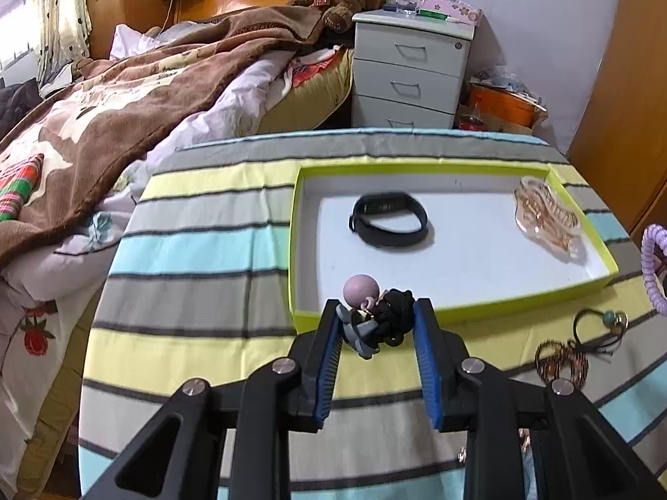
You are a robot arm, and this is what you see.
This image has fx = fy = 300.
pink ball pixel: (362, 288)
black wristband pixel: (388, 219)
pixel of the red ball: Not in view
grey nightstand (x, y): (410, 63)
